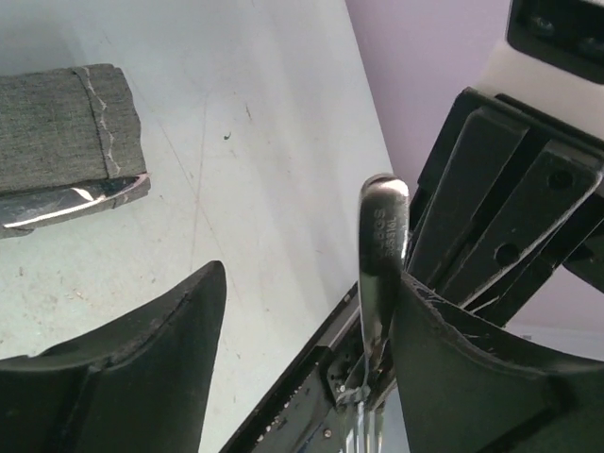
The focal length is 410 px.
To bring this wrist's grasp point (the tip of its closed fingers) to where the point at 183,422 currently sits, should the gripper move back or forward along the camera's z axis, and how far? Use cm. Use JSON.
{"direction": "back", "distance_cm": 5.4}

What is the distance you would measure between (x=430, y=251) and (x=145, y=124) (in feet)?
0.88

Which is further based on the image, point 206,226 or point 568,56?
point 206,226

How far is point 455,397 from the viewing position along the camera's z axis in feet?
0.24

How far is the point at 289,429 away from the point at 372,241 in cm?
38.7

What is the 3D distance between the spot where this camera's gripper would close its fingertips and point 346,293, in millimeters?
426

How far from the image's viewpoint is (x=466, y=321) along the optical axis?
0.09 m

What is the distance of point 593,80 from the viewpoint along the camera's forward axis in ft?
0.47

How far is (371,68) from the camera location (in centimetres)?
70.1

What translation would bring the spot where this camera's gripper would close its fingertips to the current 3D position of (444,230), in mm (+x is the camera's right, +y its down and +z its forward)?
(57, -17, 14)

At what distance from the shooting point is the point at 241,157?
1.387 feet

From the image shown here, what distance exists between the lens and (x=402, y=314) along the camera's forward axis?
112mm

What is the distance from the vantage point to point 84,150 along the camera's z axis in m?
0.27

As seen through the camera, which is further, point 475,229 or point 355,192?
point 355,192

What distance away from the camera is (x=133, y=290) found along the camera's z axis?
1.025 ft

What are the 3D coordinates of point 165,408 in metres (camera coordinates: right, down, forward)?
(-0.028, 0.037, 0.083)

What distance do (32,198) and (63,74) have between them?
0.08m

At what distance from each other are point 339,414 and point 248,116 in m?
0.37

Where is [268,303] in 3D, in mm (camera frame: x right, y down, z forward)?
(-36, 82, 434)

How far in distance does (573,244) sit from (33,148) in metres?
0.30

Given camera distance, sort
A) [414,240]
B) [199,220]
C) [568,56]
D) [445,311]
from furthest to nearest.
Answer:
[199,220] > [414,240] > [568,56] > [445,311]

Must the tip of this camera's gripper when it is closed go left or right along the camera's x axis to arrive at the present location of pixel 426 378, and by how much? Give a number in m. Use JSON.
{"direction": "right", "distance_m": 0.027}

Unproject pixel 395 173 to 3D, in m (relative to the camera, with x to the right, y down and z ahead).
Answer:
(0.176, -0.100, 0.758)

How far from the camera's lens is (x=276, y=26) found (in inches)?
19.48

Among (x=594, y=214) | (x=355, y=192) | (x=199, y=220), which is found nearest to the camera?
(x=594, y=214)

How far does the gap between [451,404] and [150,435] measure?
2.23 inches

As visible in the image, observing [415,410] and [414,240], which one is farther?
[414,240]
